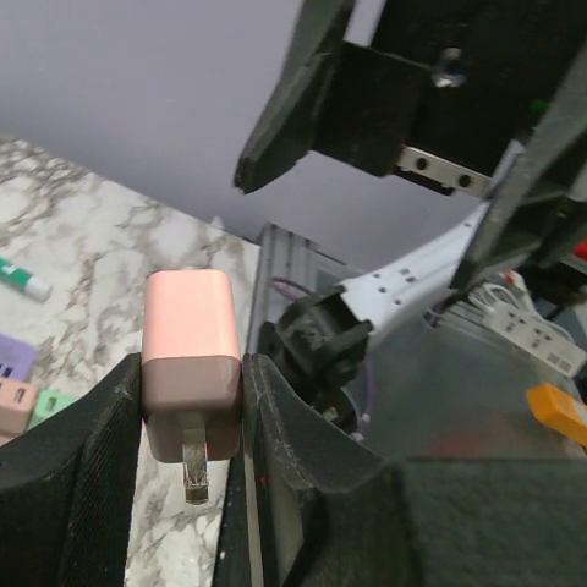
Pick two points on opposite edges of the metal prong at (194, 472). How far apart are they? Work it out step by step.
Physical size ≈ 1.9 cm
Edges: (193, 428), (196, 504)
Apparent size = sqrt((196 - 193)^2 + (504 - 428)^2) = 76 px
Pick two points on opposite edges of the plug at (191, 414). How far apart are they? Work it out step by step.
Physical size ≈ 6.3 cm
Edges: (188, 271), (194, 503)
Apparent size = sqrt((194 - 188)^2 + (503 - 271)^2) = 232 px
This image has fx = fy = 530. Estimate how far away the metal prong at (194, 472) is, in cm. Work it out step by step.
Depth = focal length * physical size / apparent size = 530 * 1.9 / 76 = 13.2 cm
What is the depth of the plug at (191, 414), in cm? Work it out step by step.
Depth = focal length * physical size / apparent size = 530 * 6.3 / 232 = 14.4 cm
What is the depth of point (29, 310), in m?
0.545
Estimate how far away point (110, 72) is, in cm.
69.2
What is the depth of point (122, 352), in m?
0.558
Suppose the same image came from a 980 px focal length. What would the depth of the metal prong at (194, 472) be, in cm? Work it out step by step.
Depth = focal length * physical size / apparent size = 980 * 1.9 / 76 = 24.5 cm
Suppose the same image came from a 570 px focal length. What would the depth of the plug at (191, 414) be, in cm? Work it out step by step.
Depth = focal length * physical size / apparent size = 570 * 6.3 / 232 = 15.5 cm
